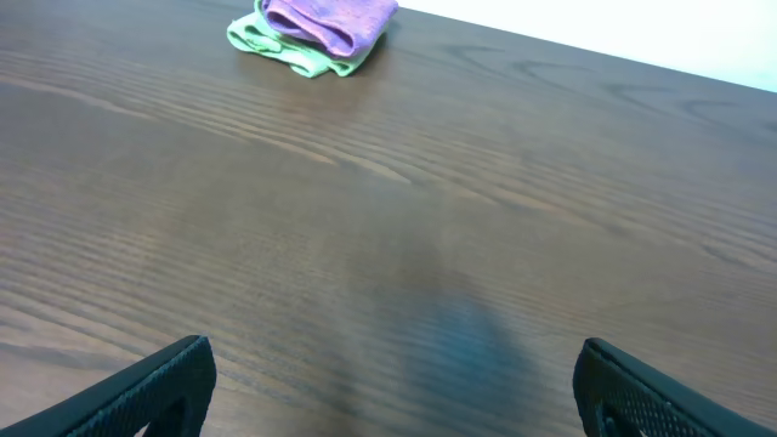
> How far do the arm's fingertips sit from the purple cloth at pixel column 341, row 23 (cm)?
~35.9 cm.
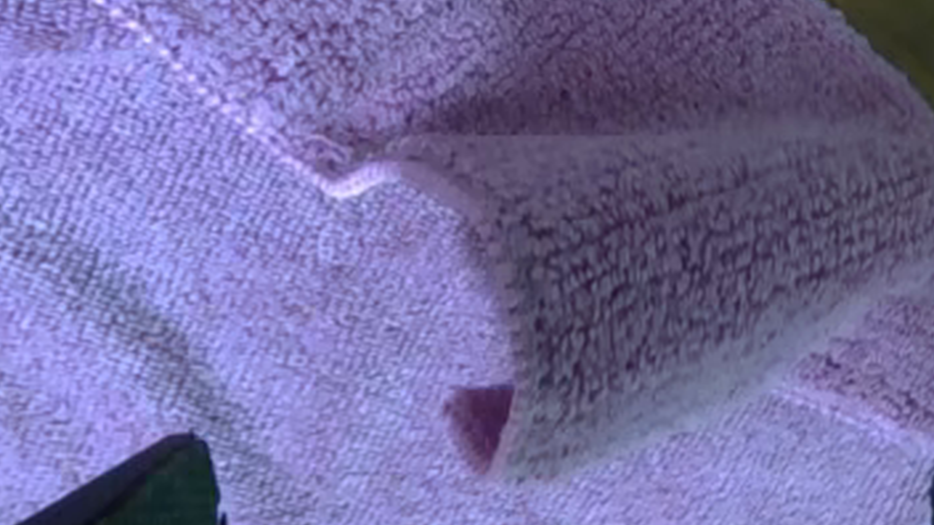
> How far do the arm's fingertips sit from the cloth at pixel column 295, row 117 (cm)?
~8.1 cm.
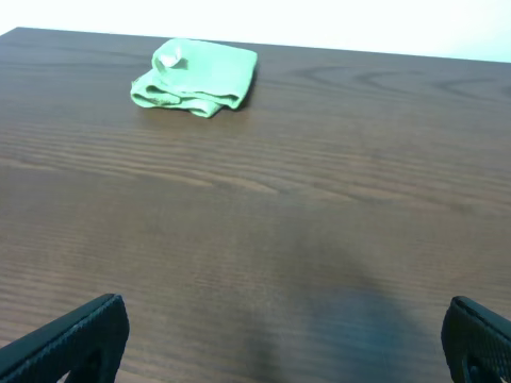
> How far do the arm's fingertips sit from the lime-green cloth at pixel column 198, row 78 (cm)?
~38.7 cm.
